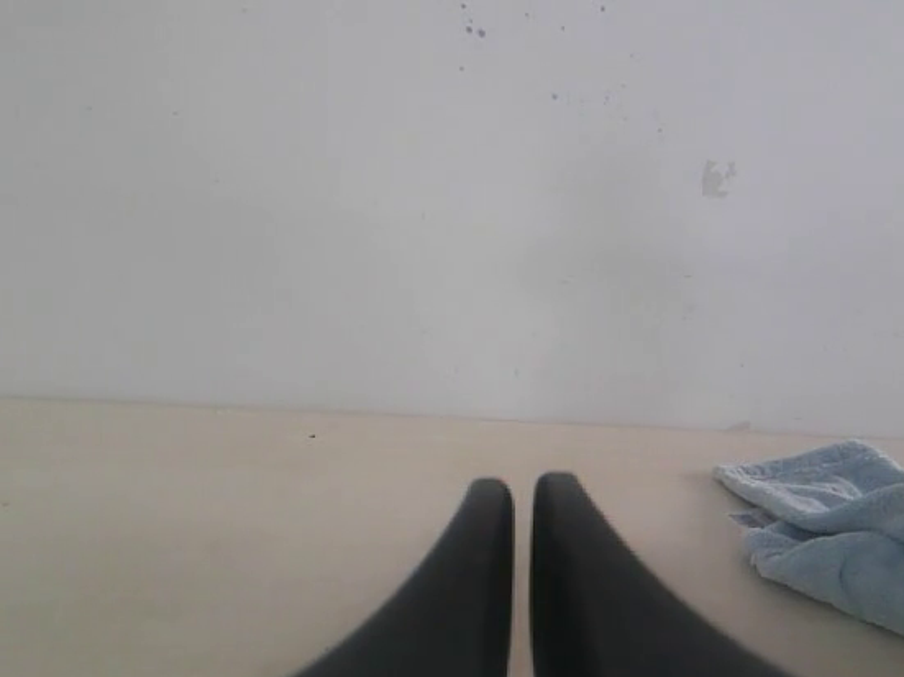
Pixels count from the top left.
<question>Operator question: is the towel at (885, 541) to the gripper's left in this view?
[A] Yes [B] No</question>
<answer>[B] No</answer>
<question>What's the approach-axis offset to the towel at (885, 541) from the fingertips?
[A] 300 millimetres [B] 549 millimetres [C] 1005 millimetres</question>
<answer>[A] 300 millimetres</answer>
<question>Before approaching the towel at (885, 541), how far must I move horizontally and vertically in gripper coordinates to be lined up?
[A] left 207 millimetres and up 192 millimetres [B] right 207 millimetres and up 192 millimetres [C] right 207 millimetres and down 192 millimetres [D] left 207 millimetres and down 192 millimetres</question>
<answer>[C] right 207 millimetres and down 192 millimetres</answer>
